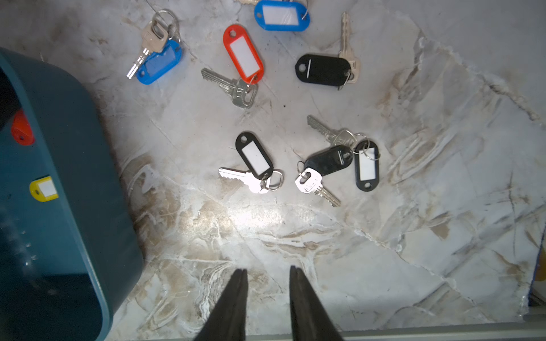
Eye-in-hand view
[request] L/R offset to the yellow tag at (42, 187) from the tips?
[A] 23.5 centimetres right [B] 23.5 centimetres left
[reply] [B]
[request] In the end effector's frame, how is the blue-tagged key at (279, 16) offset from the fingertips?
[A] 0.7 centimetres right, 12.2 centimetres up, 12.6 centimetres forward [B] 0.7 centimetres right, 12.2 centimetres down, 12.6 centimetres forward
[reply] [A]
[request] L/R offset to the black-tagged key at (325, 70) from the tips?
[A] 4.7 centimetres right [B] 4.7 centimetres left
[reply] [A]
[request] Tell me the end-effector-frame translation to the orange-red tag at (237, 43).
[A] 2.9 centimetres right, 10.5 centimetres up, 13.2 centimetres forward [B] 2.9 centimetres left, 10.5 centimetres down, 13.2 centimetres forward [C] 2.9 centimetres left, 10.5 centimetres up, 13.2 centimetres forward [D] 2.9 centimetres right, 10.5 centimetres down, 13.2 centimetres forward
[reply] [C]
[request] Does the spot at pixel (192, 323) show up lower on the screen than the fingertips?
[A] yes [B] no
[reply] [A]
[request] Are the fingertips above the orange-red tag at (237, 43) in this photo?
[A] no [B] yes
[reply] [A]
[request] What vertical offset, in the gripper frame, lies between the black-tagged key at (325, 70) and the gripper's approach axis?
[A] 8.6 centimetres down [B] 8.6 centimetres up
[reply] [B]
